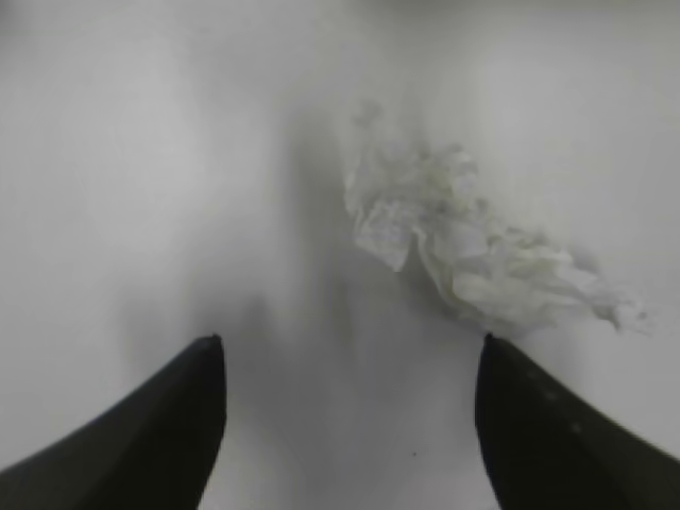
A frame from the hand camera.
1. Are you pointing at the long paper wad at pixel (x=466, y=255) closely enough that the miss is under 2 inches?
A: No B: Yes
B
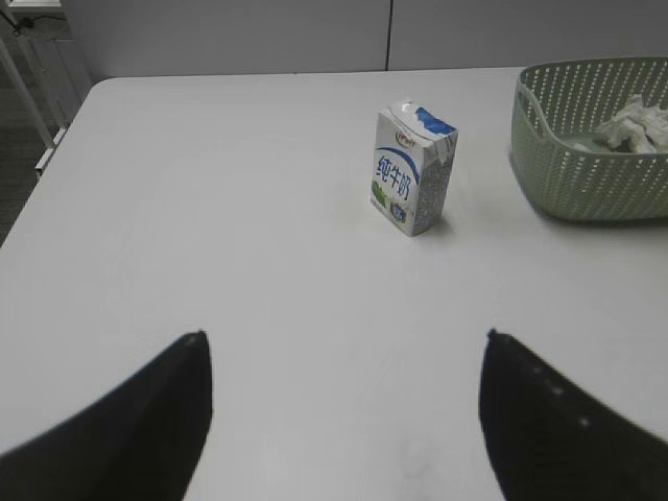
2. Are you pointing at the milk carton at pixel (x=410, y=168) closely enough that the miss is under 1.5 inches?
A: No B: Yes
A
